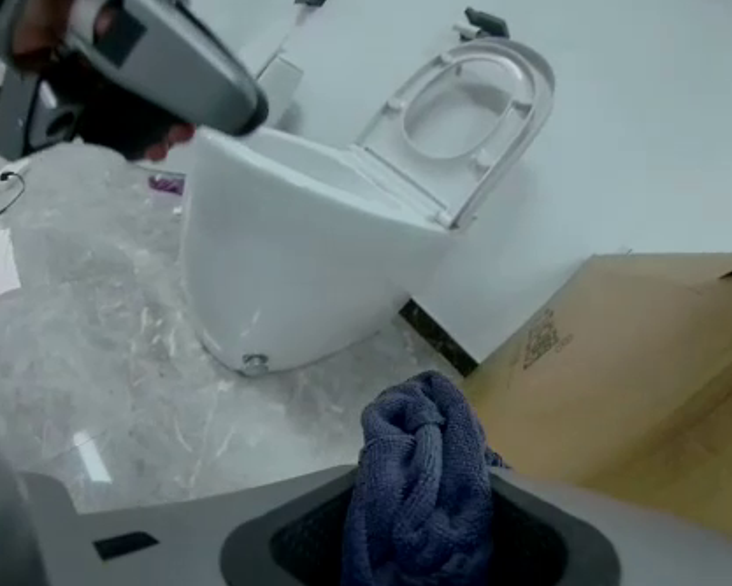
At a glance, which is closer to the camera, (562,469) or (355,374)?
(562,469)

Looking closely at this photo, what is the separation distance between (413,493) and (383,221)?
0.391 meters

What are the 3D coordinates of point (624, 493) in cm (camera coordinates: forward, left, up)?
(8.0, -14.7, -11.6)

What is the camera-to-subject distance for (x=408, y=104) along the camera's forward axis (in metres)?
0.636

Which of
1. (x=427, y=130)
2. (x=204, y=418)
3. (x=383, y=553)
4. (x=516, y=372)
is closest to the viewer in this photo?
(x=383, y=553)

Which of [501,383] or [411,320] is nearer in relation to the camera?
[501,383]

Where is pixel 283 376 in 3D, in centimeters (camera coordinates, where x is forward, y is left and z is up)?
(60.0, 19.7, -18.8)

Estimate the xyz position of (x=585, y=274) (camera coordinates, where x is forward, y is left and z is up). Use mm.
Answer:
(480, -494, 60)

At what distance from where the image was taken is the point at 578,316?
30.5 cm

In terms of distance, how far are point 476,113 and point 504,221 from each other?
352mm

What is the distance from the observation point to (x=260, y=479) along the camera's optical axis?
394mm

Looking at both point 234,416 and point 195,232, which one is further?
point 234,416

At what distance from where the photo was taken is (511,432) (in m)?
0.227

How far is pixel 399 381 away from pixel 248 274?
55.1cm

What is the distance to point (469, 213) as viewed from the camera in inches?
24.55

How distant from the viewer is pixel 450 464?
76 mm

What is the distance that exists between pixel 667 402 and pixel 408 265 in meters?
0.567

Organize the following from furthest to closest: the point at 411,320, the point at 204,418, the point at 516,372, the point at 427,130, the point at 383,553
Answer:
1. the point at 411,320
2. the point at 427,130
3. the point at 204,418
4. the point at 516,372
5. the point at 383,553

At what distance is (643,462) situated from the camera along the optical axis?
0.078 m

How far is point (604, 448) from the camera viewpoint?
10.5 cm

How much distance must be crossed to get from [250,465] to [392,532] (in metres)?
0.468

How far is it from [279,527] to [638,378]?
0.724 feet

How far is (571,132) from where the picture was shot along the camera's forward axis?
62.4 centimetres
